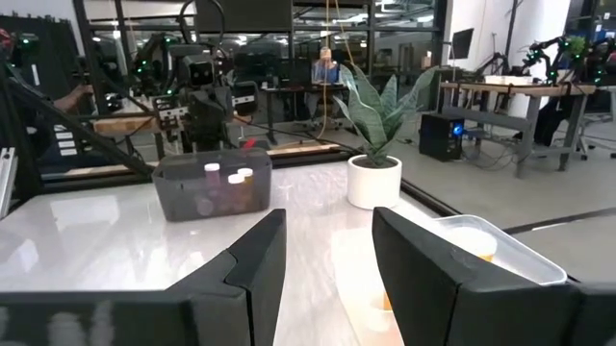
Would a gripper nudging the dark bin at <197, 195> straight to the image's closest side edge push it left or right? left
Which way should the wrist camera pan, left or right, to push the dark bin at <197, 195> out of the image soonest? right
